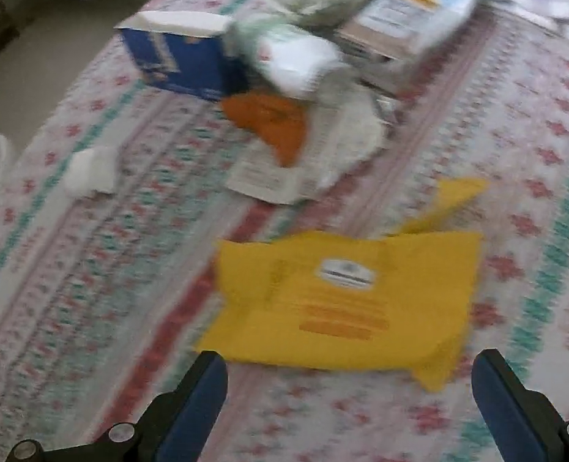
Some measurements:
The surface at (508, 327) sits 0.15 m from the camera.
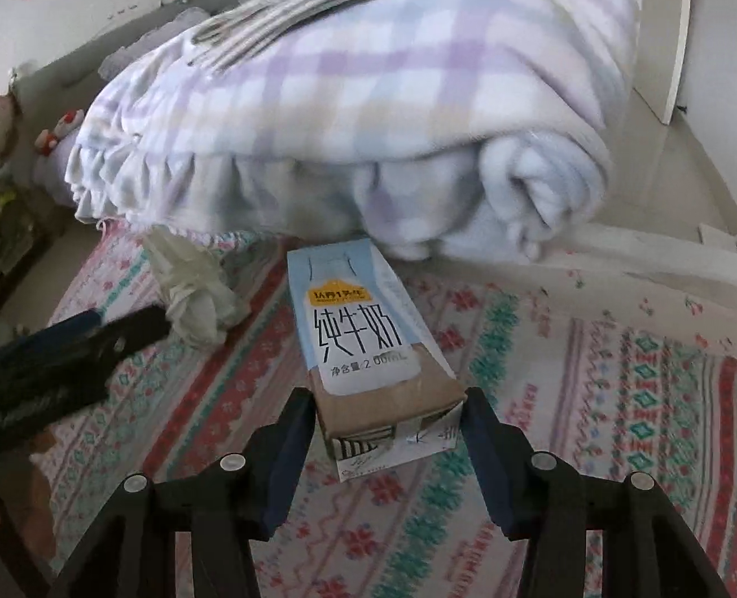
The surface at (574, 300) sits 0.18 m from the camera.
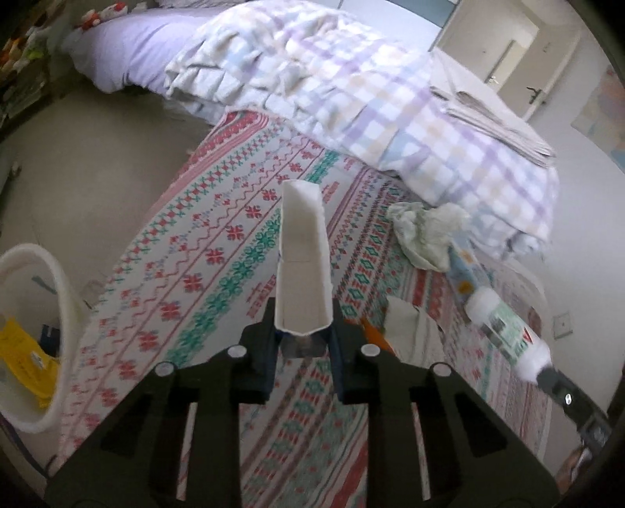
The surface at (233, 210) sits 0.21 m from the camera.
